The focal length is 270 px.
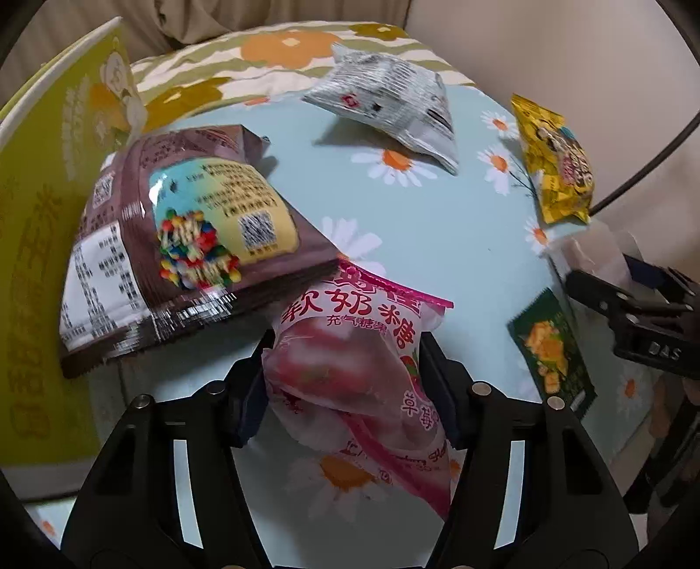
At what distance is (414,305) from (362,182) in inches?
3.59

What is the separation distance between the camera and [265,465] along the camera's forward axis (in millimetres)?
94

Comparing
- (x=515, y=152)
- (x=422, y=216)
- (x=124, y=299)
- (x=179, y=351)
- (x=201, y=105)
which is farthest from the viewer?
(x=201, y=105)

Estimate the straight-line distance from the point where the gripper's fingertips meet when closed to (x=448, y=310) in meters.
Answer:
0.05

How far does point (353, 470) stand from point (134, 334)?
10.7cm

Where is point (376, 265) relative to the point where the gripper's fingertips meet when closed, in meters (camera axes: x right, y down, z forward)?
(0.014, -0.037, 0.010)

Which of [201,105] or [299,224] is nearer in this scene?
[299,224]

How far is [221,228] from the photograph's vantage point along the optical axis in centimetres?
7.8

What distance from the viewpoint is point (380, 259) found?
0.14 meters

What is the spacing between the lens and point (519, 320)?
134 mm

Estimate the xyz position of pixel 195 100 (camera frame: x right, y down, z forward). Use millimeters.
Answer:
(-338, -369, 434)

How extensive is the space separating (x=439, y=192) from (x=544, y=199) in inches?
3.54

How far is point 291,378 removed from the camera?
77 millimetres

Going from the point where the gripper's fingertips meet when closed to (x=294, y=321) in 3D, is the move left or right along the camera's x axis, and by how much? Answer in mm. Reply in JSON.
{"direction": "left", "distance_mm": 19}

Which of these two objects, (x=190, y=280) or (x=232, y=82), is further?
(x=232, y=82)

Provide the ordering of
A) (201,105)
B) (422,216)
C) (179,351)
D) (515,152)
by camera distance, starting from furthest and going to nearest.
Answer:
(201,105)
(515,152)
(422,216)
(179,351)

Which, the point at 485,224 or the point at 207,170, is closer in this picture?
the point at 207,170

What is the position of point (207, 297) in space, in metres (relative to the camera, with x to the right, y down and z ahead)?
(-0.046, 0.009, 0.078)

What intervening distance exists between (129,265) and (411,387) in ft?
0.34

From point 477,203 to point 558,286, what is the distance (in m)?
0.09

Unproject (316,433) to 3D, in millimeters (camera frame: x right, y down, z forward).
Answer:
(-12, 58, 82)

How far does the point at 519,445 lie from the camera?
0.337ft

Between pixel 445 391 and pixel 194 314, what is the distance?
84 mm

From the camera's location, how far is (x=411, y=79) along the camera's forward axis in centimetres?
14.1

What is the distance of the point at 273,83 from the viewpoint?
0.48 m

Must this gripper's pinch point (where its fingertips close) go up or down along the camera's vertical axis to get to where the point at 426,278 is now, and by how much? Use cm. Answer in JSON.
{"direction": "up", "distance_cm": 2.9}

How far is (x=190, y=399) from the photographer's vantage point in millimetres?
66
